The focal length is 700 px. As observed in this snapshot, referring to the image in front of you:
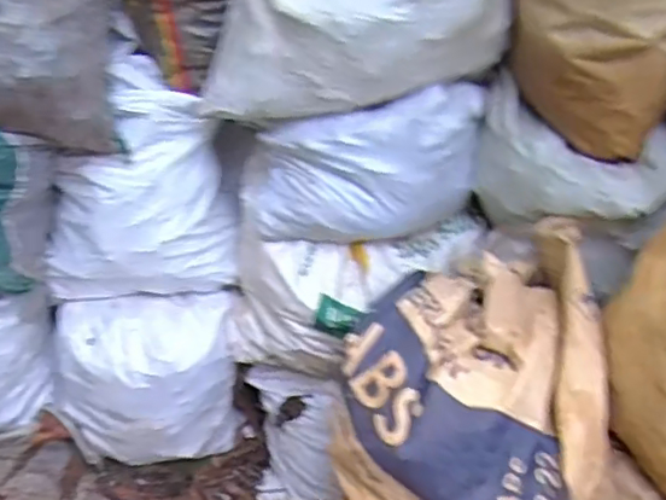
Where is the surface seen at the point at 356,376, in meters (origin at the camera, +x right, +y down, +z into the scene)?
(0.030, 0.160, 0.890)

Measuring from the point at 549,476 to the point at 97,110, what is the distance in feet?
2.35

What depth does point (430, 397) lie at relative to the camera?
84.7 centimetres

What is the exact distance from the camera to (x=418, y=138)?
0.89m

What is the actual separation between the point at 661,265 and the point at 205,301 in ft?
2.21

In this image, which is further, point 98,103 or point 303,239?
point 303,239

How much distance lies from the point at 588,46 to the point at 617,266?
31.1cm

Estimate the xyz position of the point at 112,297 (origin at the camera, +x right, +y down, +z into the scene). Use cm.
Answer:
(-34.8, 7.5, 110.8)

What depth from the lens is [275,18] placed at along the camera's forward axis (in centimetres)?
86.6

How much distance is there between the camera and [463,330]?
89.8 centimetres

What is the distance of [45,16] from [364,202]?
44.8 cm

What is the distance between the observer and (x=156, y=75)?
3.355 ft

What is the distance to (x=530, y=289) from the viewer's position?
0.92m

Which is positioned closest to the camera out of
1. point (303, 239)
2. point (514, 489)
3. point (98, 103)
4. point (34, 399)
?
point (514, 489)

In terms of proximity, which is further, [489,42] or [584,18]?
[489,42]

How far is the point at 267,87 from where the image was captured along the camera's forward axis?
917mm

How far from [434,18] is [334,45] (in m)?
0.12

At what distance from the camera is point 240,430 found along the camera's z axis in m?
1.32

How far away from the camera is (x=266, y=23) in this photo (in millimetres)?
880

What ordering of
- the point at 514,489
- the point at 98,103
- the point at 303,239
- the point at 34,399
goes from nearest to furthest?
the point at 514,489 → the point at 98,103 → the point at 303,239 → the point at 34,399

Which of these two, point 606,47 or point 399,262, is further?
point 399,262

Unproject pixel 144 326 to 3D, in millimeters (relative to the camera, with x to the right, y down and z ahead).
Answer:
(-286, 116, 1059)

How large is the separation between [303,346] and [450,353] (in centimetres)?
26.4
